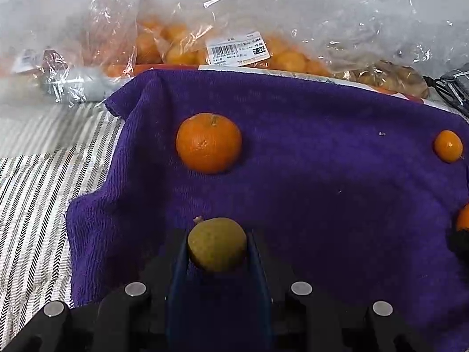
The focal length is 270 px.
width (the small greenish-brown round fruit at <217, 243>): 1.0 inches
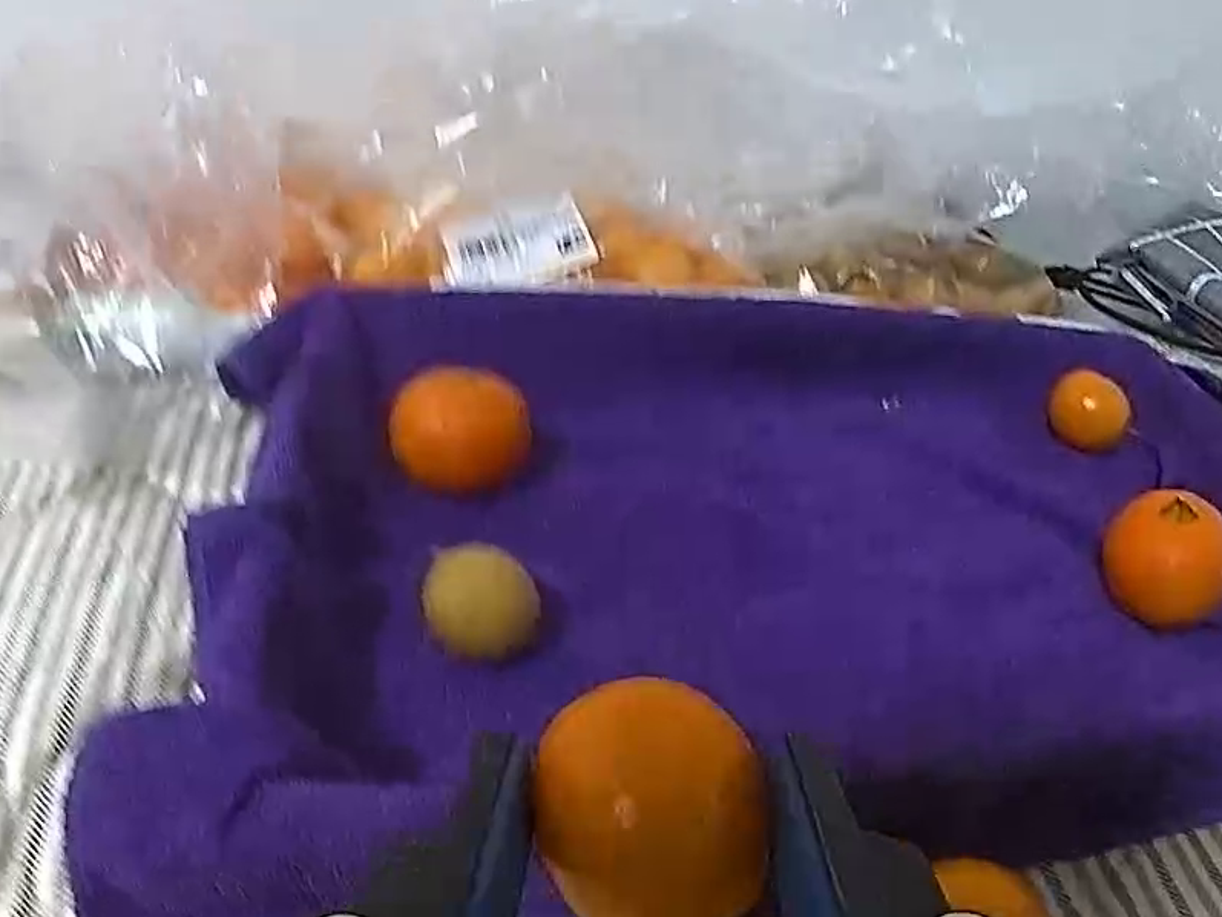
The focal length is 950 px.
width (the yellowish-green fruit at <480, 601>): 1.1 inches
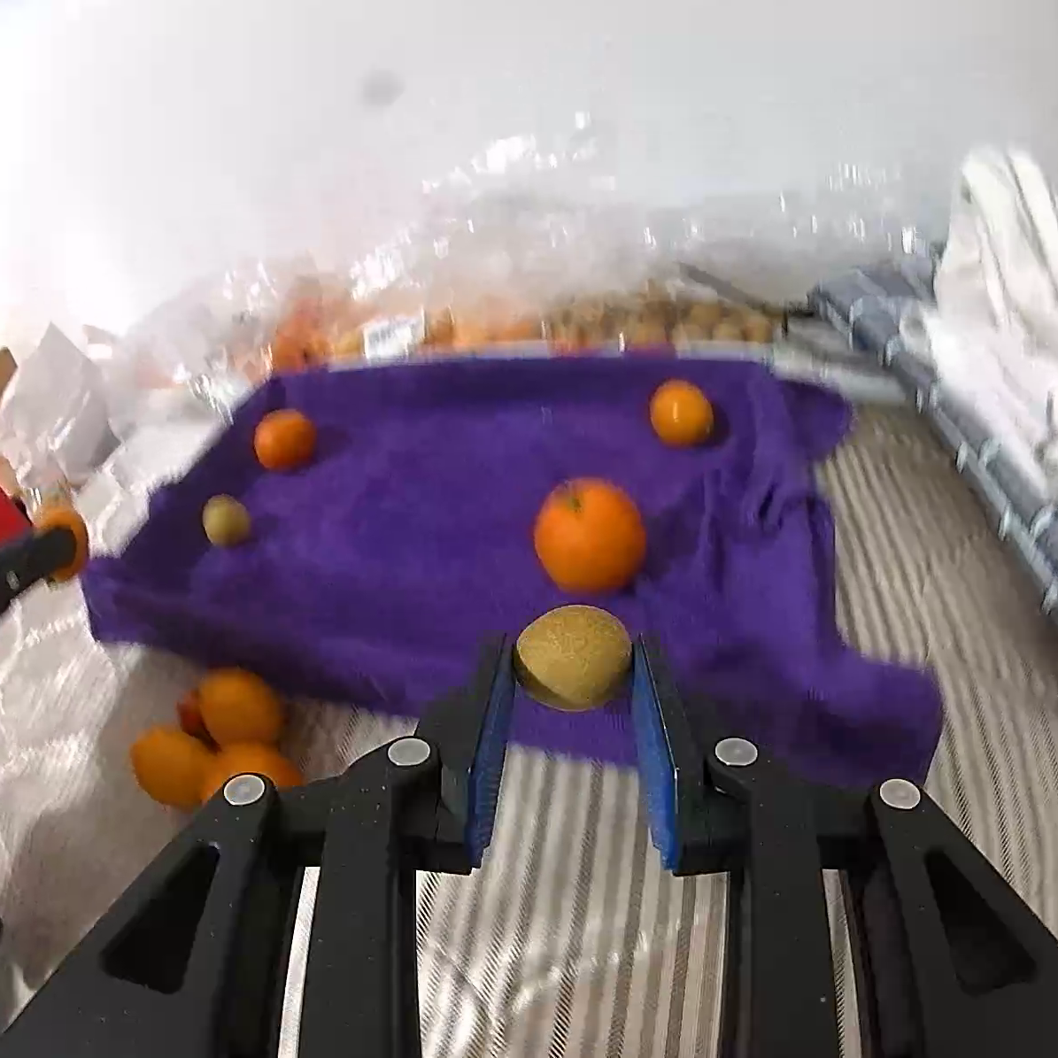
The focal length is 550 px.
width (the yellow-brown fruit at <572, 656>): 0.9 inches
